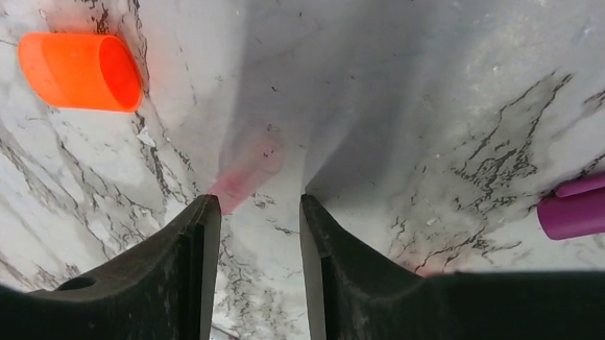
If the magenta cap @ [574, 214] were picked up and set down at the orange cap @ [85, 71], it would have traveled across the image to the left.
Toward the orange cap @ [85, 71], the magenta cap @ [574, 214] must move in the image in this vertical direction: up.
